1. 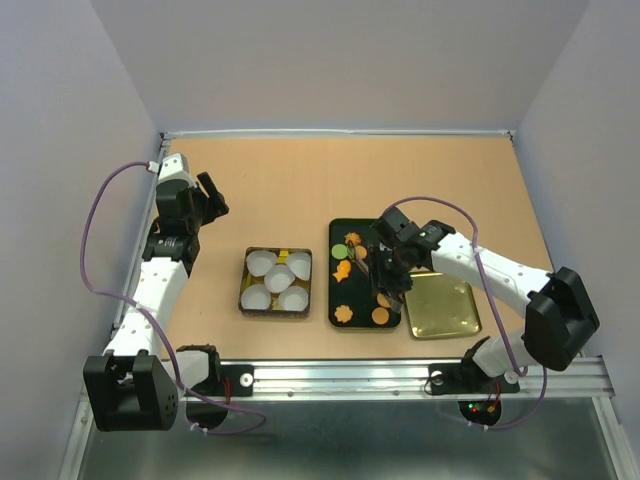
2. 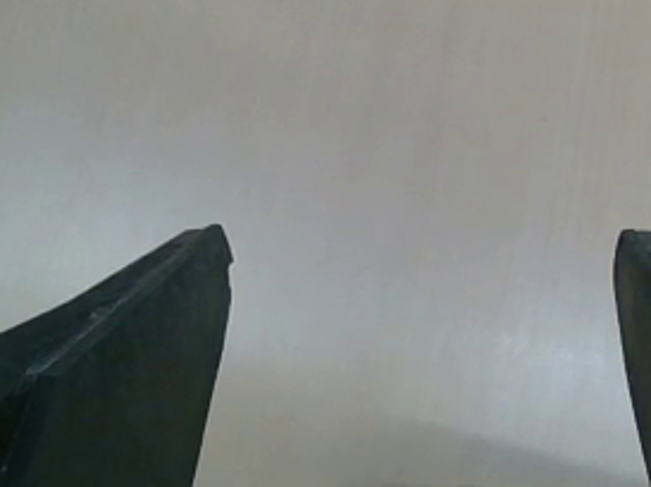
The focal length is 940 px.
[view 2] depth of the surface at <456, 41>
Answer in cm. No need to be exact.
35 cm
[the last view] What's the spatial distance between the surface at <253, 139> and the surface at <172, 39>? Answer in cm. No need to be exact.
5 cm
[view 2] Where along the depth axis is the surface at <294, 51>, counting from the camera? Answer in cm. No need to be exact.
34 cm
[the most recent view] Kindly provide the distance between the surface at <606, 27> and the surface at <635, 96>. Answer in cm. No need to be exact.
3 cm
